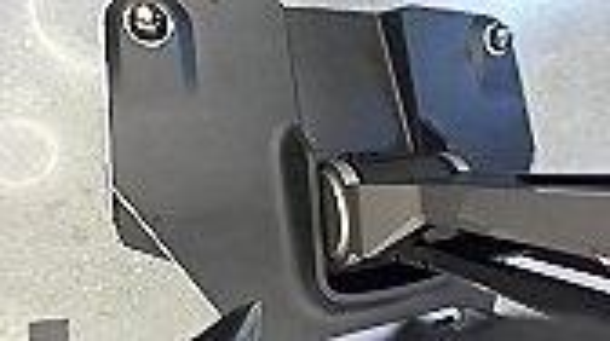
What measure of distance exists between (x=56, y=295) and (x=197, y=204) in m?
0.461

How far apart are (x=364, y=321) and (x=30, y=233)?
0.621 metres

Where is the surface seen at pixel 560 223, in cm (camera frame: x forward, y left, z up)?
(18.5, -14.4, -3.0)

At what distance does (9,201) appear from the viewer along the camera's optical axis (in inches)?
23.73

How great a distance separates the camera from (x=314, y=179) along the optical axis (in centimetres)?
38.0

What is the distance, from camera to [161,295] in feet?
2.211

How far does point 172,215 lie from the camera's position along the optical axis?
1.233 ft

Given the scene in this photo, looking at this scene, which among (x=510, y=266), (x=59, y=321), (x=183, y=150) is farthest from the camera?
(x=59, y=321)

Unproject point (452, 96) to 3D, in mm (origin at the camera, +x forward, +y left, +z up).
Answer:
(526, -235, 119)

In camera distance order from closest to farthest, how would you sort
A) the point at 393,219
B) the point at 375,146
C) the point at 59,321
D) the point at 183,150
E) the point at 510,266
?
the point at 510,266 → the point at 393,219 → the point at 183,150 → the point at 375,146 → the point at 59,321

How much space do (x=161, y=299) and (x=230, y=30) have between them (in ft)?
1.794

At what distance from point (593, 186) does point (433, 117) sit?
12.36 inches

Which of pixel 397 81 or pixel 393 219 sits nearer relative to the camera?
pixel 393 219

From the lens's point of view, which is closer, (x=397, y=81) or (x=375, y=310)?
(x=375, y=310)

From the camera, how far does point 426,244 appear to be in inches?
12.22

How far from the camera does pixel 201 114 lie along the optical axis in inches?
15.80

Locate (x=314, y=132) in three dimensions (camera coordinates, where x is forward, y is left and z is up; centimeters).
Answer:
(46.9, -1.3, 5.5)

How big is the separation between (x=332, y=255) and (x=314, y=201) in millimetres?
65

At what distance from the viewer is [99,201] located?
25.38 inches

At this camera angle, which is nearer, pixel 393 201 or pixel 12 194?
pixel 393 201

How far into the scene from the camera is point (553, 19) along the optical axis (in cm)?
103.8

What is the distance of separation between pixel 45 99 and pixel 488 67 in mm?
804

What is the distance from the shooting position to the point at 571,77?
1.063 meters
